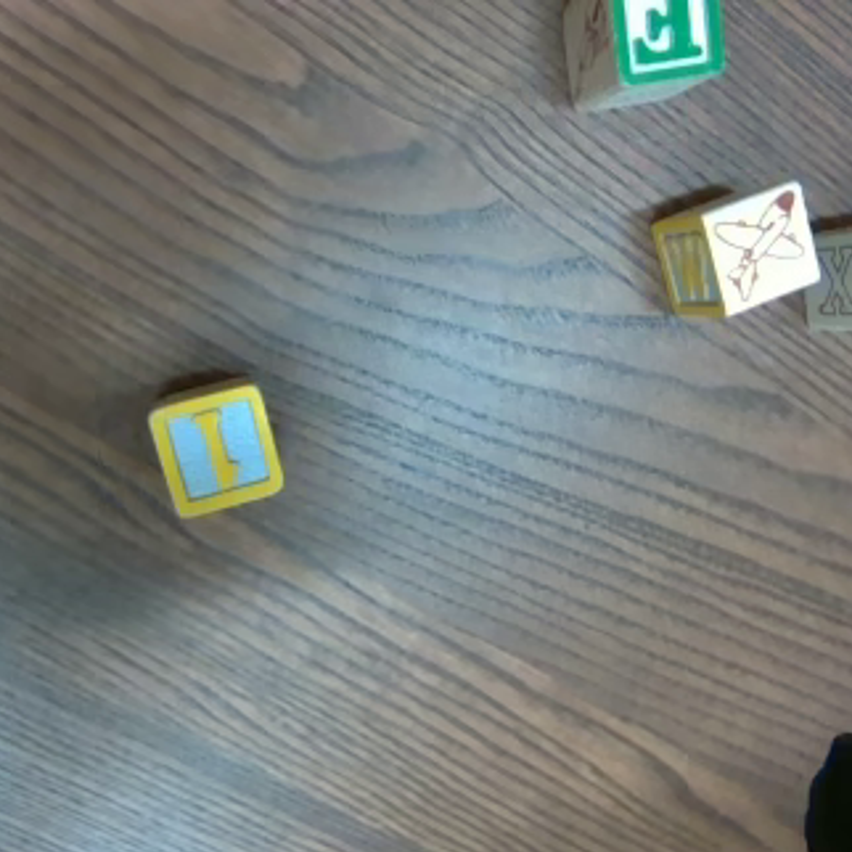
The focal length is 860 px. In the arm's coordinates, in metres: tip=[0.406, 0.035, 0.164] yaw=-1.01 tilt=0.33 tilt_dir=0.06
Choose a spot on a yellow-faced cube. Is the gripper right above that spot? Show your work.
Yellow-faced cube: at (210, 432)
Going straight down, the gripper lands at: (259, 497)
Error right in the image: about -0.013 m
Error up in the image: about 0.024 m
Image right, in the arm's axes = (cos(yaw), sin(yaw)) = (cos(-1.01), sin(-1.01)) = (0.532, -0.847)
Image up, in the arm's axes = (-sin(yaw), cos(yaw)) = (0.847, 0.532)
Move = error right * image right + error up * image up = -0.013 * (0.532, -0.847) + 0.024 * (0.847, 0.532) = (0.013, 0.024) m
Goal = tip + move = (0.406, 0.035) + (0.013, 0.024) = (0.419, 0.059) m
Distance to move = sqrt(0.013^2 + 0.024^2) = 0.027 m
Lined up (within 0.02 m)? 0.027 >= 0.02, so no
